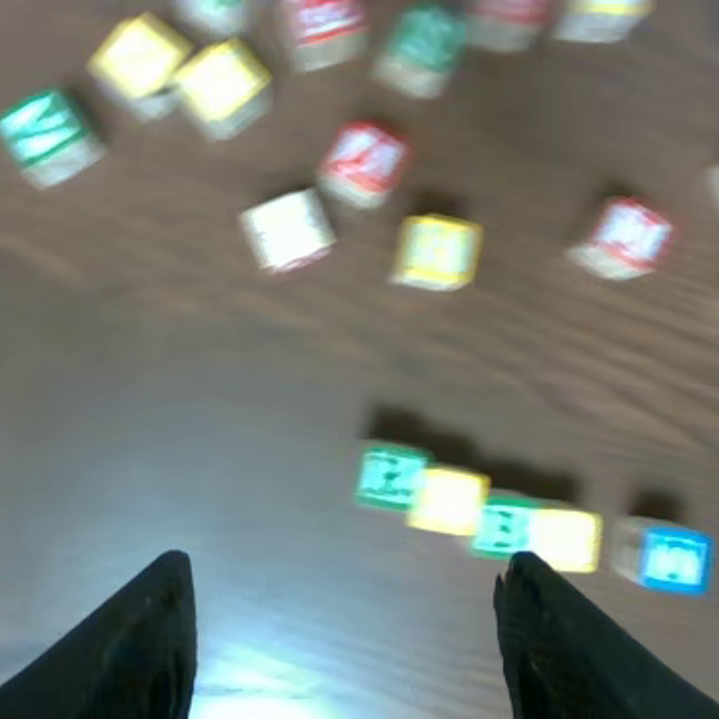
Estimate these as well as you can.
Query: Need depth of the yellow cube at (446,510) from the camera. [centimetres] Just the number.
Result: 32.0
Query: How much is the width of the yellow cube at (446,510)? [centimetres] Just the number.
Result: 3.2
